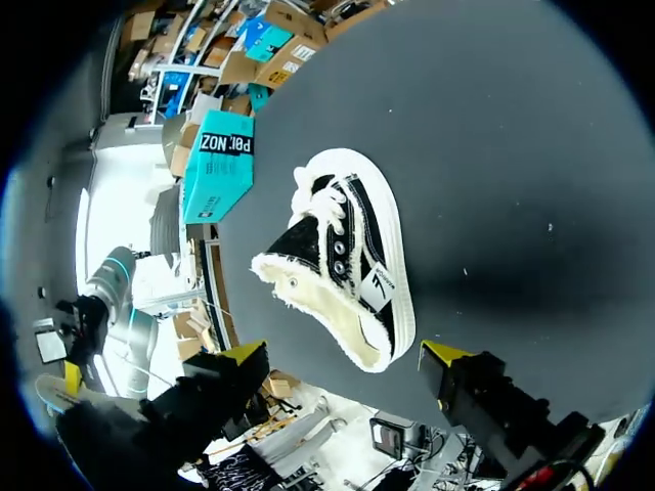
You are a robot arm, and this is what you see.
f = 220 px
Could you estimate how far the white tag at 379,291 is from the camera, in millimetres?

191 millimetres

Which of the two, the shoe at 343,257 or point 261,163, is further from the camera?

point 261,163

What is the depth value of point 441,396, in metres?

0.070 metres

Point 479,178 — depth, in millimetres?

160 millimetres

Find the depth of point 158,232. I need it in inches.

86.5 inches

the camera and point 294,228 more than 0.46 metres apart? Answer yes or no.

no

